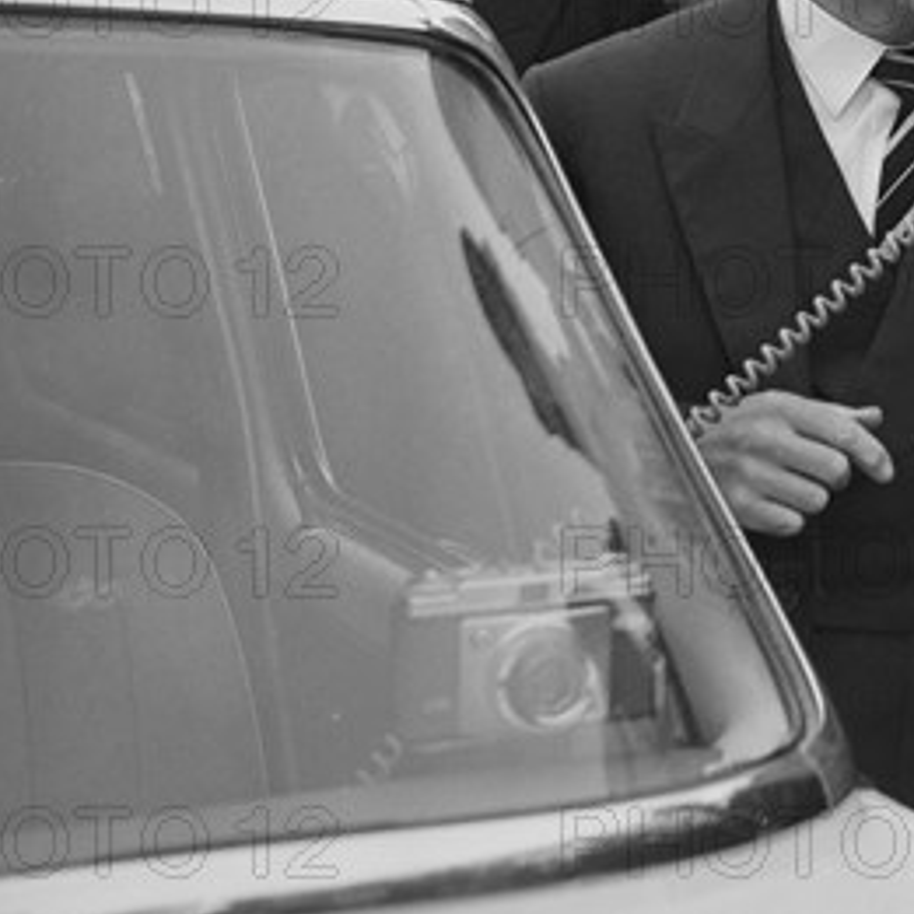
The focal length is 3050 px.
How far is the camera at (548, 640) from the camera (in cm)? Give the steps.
Edge pixels: (397, 651), (661, 651)
Real size ≈ 20.1 cm
Apparent size = 661 − 397 = 264 px
Distance = focal length × real size / apparent size = 3050 × 20.1 / 264 = 232.2 cm
